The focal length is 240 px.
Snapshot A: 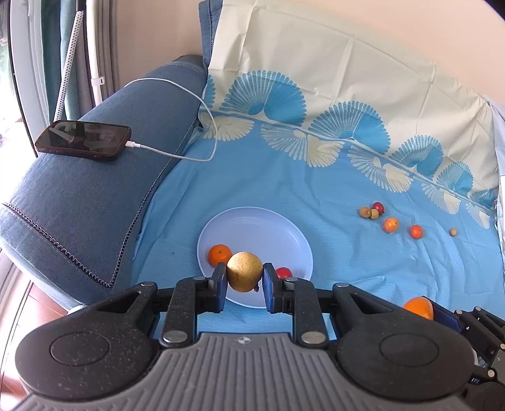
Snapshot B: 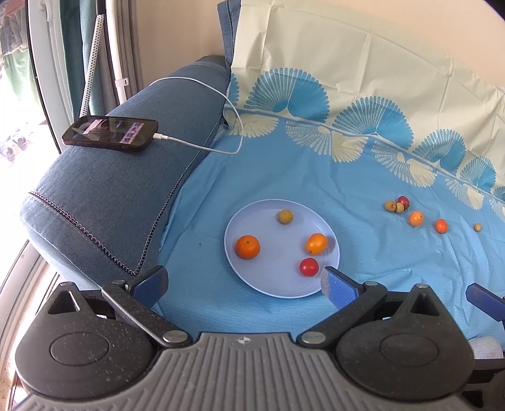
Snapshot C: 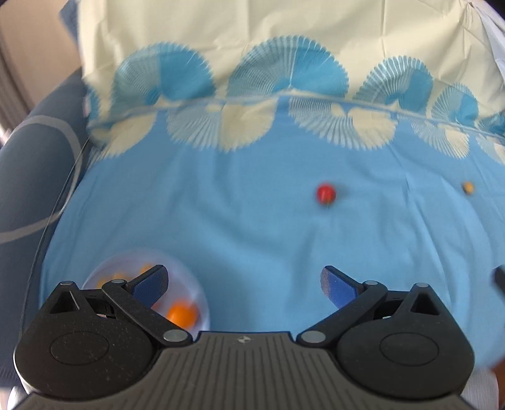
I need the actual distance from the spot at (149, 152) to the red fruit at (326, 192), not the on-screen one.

~33.8 cm

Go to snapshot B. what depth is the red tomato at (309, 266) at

Looks like 34.7 cm.

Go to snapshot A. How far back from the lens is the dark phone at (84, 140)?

Estimated at 27.1 cm.

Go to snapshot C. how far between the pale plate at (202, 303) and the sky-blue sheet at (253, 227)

The distance is about 12.7 cm.

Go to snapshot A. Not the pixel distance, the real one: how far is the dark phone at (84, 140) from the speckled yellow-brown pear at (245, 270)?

Estimated: 30.6 cm.

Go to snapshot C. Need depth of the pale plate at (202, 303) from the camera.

About 25.0 cm.

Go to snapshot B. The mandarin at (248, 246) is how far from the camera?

35.4 cm from the camera.

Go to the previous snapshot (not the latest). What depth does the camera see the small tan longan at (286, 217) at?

About 41.5 cm.

